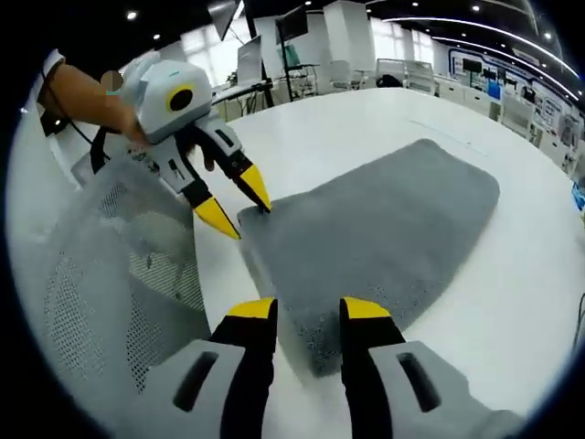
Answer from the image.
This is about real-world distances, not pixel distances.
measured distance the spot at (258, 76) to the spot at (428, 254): 90 centimetres
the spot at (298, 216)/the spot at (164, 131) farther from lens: The spot at (298, 216)
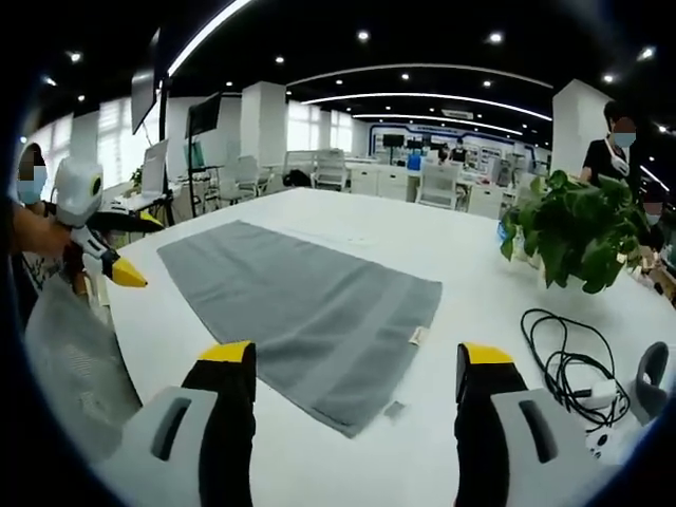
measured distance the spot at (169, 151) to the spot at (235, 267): 481 centimetres
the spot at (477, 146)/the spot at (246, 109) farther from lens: The spot at (477, 146)
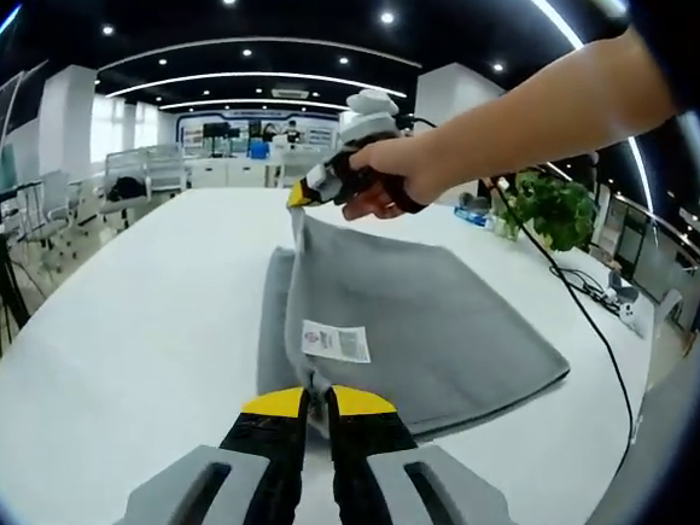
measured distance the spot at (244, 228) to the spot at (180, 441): 45 centimetres
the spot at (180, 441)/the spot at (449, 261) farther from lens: The spot at (449, 261)
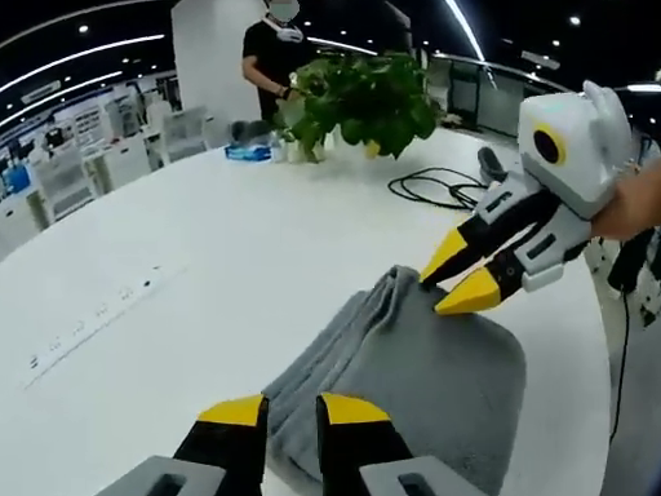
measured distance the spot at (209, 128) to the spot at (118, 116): 124 centimetres
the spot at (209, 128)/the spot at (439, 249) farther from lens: The spot at (209, 128)
